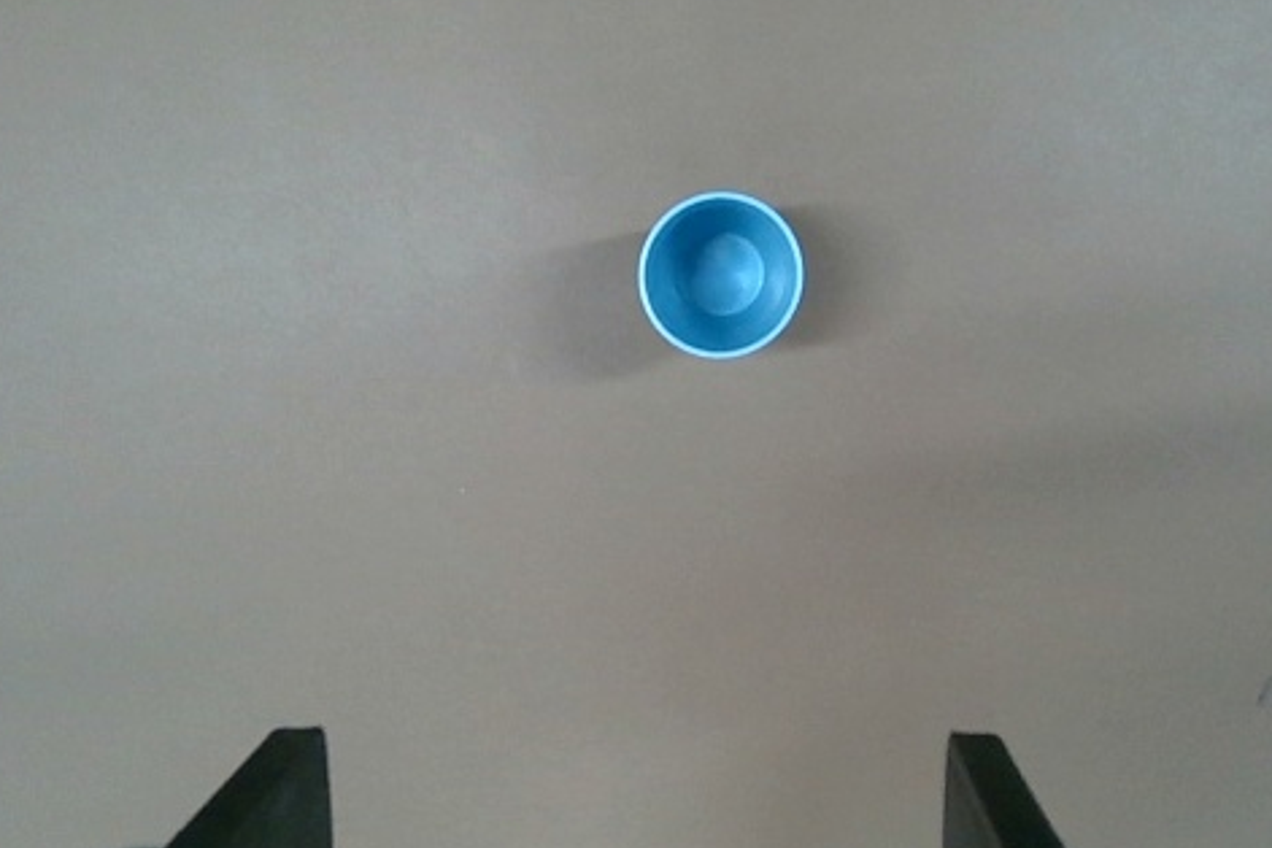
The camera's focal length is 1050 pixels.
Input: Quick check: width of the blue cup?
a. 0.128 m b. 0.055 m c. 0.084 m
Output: c.
